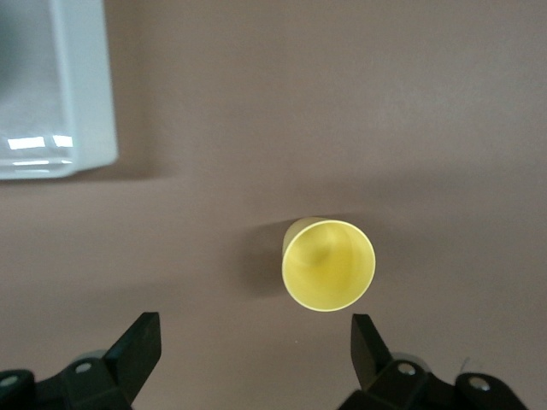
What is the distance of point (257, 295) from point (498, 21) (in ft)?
1.236

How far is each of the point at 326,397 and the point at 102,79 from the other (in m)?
0.411

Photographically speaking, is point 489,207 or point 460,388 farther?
point 489,207

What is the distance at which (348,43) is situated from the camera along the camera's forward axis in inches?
12.86

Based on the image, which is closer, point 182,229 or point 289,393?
point 182,229

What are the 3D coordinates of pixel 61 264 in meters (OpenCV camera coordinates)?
(-0.216, 0.056, 0.330)

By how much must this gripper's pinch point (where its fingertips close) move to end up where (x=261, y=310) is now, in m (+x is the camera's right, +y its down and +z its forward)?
(-0.006, 0.047, 0.191)

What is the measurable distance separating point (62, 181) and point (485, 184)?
43.8 cm

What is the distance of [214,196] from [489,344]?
0.361m

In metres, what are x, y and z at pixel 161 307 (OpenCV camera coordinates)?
(-0.119, 0.104, 0.345)

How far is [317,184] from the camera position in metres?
0.342

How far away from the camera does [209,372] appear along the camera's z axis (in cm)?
35.9

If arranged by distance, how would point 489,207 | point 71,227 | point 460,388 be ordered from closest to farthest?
1. point 460,388
2. point 71,227
3. point 489,207

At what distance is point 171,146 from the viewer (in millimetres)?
324

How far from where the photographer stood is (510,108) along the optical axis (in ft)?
1.148

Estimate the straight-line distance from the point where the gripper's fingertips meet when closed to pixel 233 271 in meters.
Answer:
0.185

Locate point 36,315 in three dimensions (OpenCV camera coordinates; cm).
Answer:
(-24.4, 10.9, 33.4)

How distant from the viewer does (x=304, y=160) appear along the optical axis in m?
0.338

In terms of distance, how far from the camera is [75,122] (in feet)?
1.030

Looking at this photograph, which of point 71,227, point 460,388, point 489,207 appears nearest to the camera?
point 460,388

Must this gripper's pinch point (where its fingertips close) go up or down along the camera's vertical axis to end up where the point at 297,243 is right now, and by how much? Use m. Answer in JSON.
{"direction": "up", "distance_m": 0.026}

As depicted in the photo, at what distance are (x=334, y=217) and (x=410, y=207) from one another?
0.275 ft

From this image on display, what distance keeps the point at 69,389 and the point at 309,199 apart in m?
0.273

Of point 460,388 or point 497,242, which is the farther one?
point 497,242

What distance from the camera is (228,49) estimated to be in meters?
0.317

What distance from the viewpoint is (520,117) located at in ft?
1.156

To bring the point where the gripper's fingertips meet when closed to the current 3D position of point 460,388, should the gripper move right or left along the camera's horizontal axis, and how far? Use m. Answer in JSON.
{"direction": "right", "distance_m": 0.063}
